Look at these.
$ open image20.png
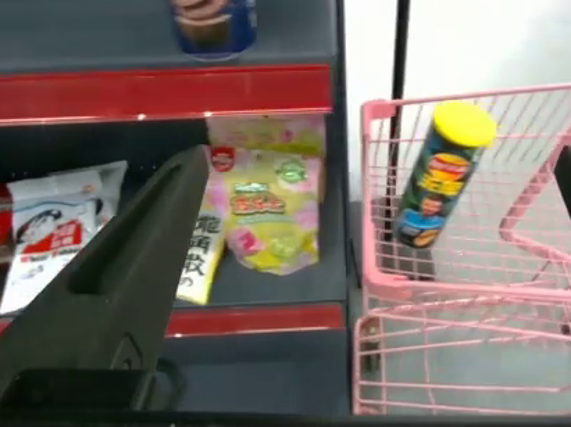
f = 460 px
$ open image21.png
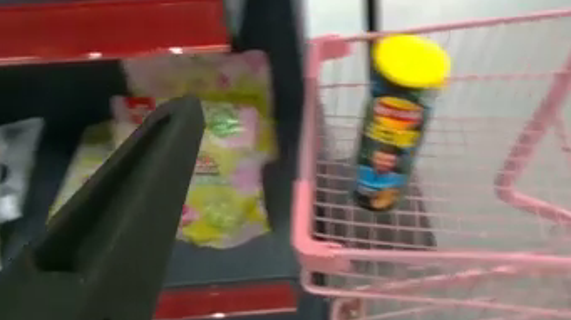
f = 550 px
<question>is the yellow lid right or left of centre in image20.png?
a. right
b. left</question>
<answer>a</answer>
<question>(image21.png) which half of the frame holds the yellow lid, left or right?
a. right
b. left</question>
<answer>a</answer>
